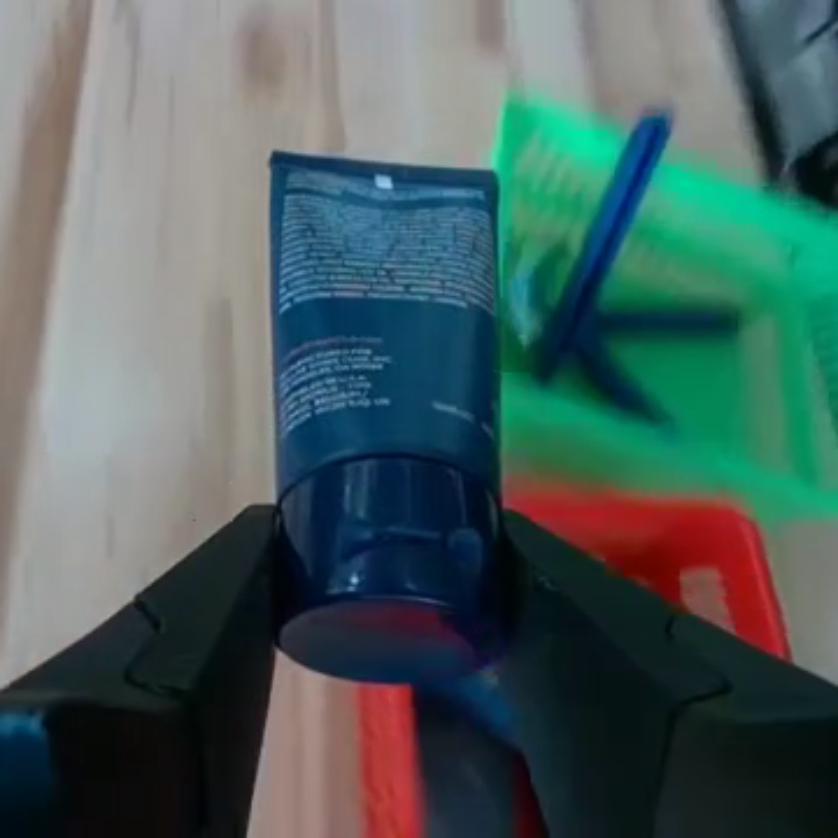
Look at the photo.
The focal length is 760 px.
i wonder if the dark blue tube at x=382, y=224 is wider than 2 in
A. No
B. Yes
A
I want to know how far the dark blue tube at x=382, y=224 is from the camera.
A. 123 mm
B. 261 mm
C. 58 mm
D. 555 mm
A
